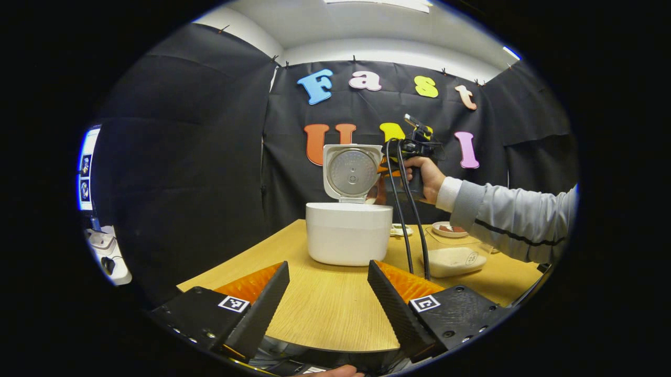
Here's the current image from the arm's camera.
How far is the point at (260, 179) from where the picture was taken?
92.9 centimeters.

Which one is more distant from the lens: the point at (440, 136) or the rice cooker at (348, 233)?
The point at (440, 136).

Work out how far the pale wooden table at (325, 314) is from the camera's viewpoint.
20.8 centimeters.

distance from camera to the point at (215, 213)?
64.5 centimeters.

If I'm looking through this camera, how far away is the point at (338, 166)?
61.3 centimeters.

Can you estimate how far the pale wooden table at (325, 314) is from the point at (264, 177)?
91.5 centimeters.

